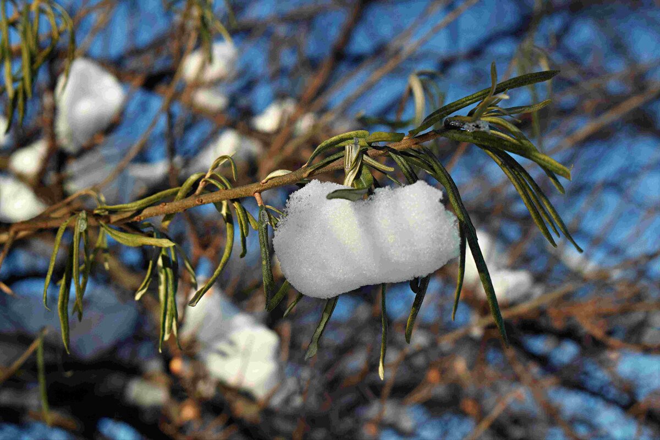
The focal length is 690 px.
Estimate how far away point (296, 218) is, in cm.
23.0
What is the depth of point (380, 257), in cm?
21.3
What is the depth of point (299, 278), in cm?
22.6
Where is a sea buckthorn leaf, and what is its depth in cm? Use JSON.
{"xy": [482, 95], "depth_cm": 22.4}
